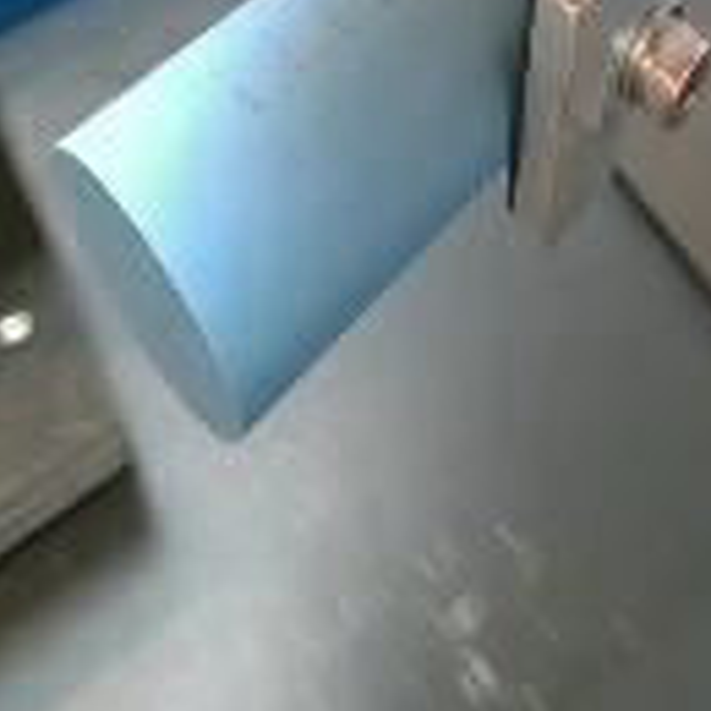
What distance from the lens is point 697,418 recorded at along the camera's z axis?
0.301 metres

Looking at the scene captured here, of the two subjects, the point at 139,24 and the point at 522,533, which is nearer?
the point at 522,533

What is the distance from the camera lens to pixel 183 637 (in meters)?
0.285

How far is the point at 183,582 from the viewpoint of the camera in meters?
0.292

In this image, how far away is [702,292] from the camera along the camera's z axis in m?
0.321

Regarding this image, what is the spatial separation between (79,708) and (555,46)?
234 millimetres

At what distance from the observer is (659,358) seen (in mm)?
312

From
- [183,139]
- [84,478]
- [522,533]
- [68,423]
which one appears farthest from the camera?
[68,423]

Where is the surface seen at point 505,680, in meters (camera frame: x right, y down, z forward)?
(0.047, 0.076, 0.272)

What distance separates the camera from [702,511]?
288 mm

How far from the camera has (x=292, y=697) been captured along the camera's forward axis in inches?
10.81

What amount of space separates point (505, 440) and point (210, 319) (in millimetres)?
217

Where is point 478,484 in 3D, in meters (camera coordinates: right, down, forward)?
(0.043, 0.033, 0.298)

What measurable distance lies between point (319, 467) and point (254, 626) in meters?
0.046

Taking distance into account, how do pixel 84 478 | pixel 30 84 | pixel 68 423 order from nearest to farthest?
pixel 84 478
pixel 68 423
pixel 30 84

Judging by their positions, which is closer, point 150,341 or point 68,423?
point 150,341

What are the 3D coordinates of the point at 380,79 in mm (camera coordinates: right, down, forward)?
(3, -27, 111)

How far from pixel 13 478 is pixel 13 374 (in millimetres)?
32

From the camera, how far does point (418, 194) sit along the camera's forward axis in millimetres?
116

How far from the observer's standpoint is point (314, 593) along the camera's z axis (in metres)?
0.287

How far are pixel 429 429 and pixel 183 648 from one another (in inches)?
3.87
